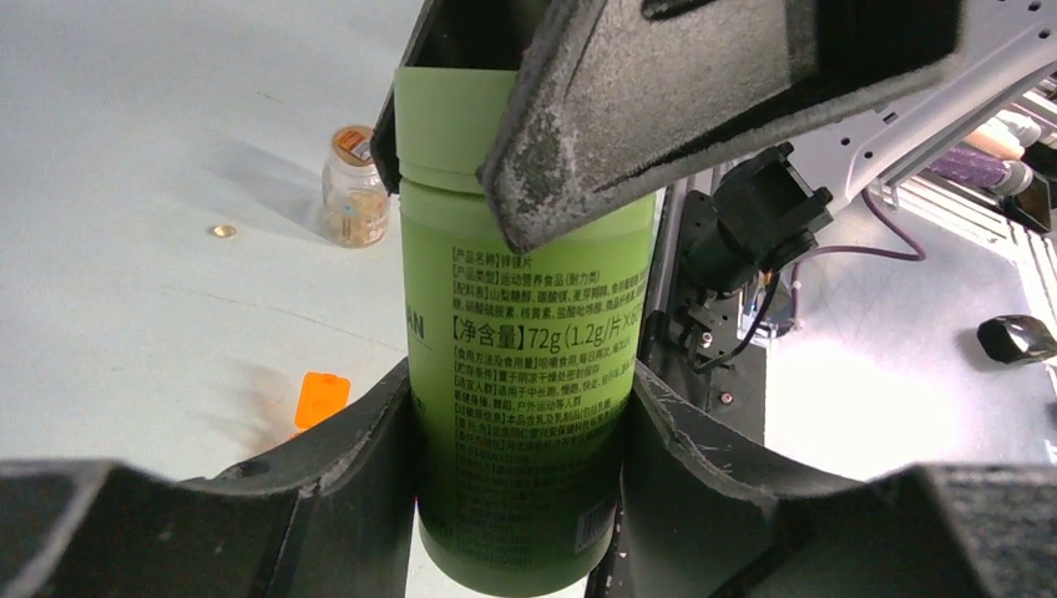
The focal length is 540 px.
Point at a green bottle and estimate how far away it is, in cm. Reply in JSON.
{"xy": [522, 320], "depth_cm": 9.6}
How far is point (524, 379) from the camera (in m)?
0.099
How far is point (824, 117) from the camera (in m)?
0.085
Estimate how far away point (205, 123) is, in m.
0.451
